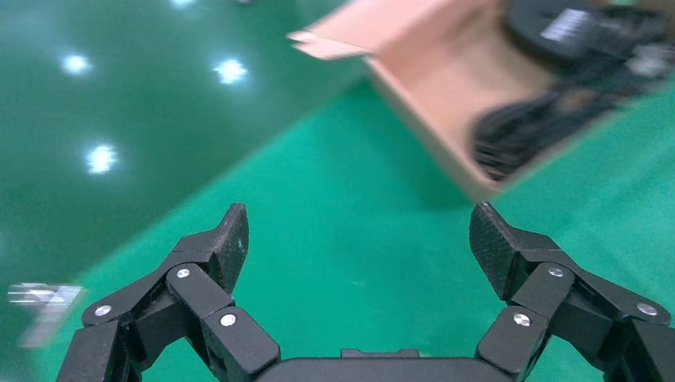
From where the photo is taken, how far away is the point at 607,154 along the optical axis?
317 millimetres

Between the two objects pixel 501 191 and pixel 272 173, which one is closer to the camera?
pixel 501 191

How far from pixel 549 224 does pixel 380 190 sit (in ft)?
0.522

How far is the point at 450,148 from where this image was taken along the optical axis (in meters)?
0.310

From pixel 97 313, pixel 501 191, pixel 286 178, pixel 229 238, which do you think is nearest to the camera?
pixel 97 313

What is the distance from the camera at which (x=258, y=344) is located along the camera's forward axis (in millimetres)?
78

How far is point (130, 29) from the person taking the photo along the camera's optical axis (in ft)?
1.642

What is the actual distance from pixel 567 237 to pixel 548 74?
0.544 feet

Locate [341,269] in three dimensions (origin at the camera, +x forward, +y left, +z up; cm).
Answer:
(34.1, -0.3, -7.3)

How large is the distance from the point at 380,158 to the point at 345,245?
0.098 m

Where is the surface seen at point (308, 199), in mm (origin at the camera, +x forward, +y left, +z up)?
(368, 32, -4)

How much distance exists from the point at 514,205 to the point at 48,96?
2.048 ft

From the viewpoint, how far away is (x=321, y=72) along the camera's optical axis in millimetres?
414

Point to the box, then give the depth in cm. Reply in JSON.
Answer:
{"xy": [429, 72], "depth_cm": 37.9}

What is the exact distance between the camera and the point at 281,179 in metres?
0.381

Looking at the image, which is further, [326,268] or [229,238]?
[326,268]

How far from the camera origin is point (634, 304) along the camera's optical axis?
93 mm

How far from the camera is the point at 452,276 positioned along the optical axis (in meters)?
0.319
